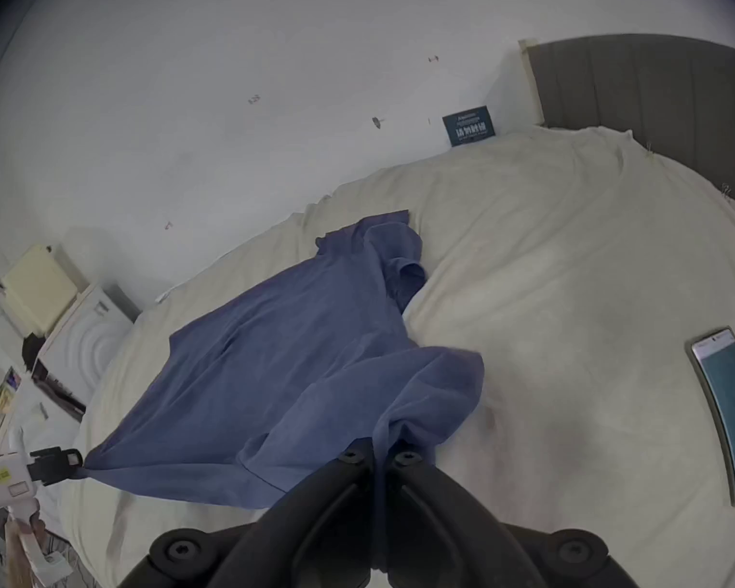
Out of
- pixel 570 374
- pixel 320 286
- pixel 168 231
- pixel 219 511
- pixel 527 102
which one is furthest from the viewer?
pixel 168 231

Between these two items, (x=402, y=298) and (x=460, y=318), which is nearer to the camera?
(x=460, y=318)

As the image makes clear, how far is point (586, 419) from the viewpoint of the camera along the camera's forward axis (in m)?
0.152

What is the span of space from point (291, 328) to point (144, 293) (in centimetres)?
146.5

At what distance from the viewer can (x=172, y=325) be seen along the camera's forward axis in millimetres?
686

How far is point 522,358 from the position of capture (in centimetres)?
21.6

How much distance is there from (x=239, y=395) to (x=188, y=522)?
7.46 inches

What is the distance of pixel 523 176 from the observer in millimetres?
455

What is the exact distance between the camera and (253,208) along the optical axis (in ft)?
3.313

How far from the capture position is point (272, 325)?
1.223 ft

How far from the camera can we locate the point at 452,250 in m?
0.365

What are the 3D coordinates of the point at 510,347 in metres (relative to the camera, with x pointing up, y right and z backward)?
(-0.048, 0.133, -0.229)

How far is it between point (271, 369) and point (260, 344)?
2.09 inches

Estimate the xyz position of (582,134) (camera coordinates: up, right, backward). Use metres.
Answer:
(0.425, 0.533, -0.478)

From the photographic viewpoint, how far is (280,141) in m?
0.866

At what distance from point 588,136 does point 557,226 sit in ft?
1.430

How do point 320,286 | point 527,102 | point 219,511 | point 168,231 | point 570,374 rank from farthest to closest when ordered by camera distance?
point 168,231 → point 527,102 → point 320,286 → point 219,511 → point 570,374

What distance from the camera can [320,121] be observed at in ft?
2.738

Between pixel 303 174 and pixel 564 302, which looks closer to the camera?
pixel 564 302

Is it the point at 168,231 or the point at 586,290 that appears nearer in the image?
the point at 586,290

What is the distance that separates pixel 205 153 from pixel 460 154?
2.983 ft

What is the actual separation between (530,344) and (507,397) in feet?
0.189

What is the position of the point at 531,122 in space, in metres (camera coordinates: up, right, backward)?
(0.673, 0.610, -0.796)
